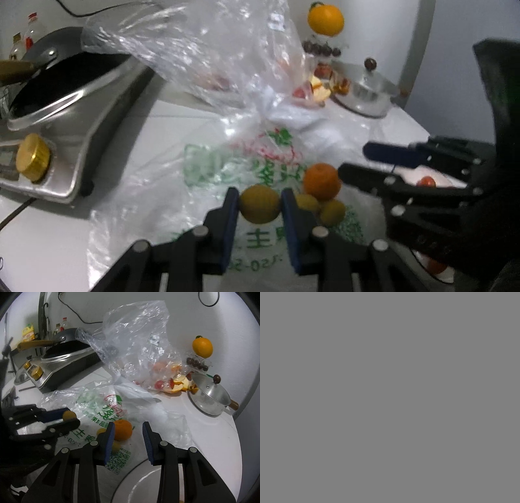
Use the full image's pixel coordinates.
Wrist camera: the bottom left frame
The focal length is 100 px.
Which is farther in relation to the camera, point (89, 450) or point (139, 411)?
point (139, 411)

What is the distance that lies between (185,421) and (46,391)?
39.7cm

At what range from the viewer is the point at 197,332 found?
326 millimetres

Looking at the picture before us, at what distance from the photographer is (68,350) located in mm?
292

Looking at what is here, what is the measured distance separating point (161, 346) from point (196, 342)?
0.210 metres

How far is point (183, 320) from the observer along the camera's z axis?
0.323m

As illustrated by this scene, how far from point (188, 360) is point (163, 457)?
1.409ft

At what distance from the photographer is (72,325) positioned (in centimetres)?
51.2

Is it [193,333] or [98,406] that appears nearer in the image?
[98,406]

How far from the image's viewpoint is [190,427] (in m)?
0.204

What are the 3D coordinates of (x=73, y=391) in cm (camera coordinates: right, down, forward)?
(-13.5, -1.7, 21.9)

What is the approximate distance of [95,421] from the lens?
0.202m

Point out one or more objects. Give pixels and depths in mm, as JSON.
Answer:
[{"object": "orange", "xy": [202, 347], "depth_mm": 276}, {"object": "tangerine", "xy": [122, 428], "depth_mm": 161}]

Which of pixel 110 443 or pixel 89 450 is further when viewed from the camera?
pixel 110 443

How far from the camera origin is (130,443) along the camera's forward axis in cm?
17.2

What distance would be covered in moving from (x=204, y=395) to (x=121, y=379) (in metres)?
0.224

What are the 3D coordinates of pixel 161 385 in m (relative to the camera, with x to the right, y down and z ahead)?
(0.094, -0.037, 0.269)

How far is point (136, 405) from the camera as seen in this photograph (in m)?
0.201
